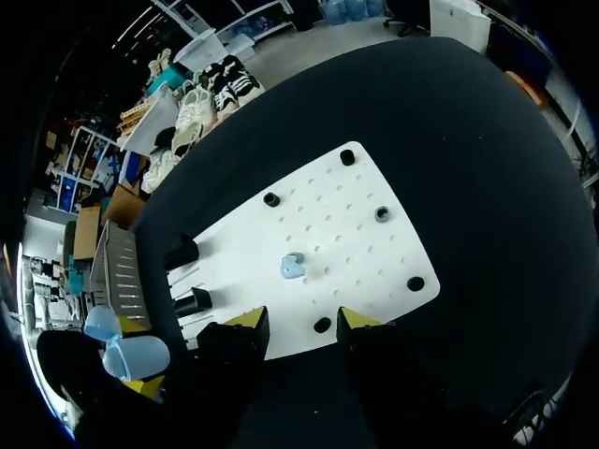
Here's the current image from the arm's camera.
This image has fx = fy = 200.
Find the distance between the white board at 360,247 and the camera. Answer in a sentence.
I'd say 153 millimeters.
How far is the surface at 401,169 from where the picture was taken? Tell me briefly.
158 millimeters or so.
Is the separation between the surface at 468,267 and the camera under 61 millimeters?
no
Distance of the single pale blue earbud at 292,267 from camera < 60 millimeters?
no
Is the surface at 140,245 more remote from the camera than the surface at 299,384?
yes
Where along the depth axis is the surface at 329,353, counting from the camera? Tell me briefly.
Depth: 152 millimeters.
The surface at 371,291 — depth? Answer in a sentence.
The surface at 371,291 sits about 144 millimeters away.
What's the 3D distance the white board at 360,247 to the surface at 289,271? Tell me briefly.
Somewhere around 60 millimeters.
